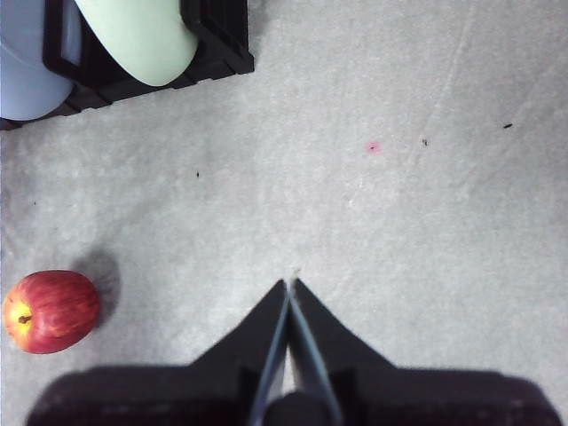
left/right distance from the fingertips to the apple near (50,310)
Maybe 20.2cm left.

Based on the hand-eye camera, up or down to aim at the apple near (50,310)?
Move the hand down.

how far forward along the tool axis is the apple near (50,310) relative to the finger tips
17.0cm along the approach axis.

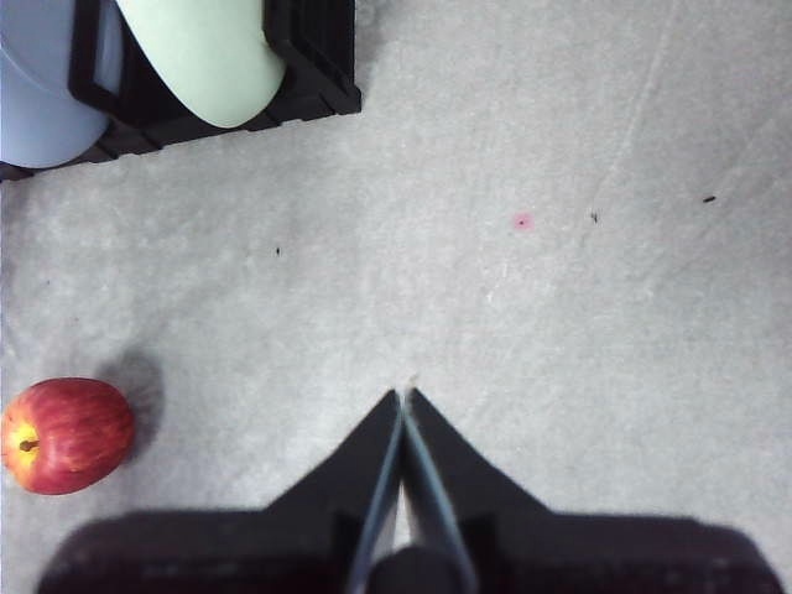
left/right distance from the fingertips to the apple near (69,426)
Maybe 20.2cm left.

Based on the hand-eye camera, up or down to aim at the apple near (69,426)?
Move the hand down.

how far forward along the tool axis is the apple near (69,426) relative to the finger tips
17.2cm along the approach axis.

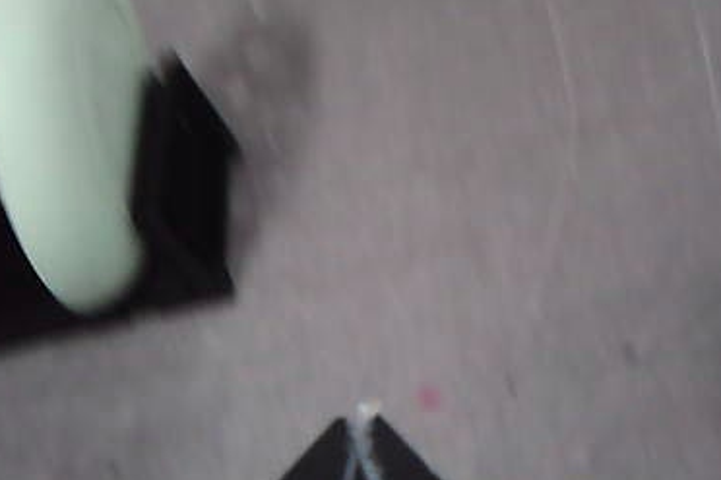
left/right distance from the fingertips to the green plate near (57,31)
Maybe 12.2cm left.

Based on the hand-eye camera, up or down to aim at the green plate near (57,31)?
Move the hand up.

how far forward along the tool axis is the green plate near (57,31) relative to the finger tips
24.7cm along the approach axis.

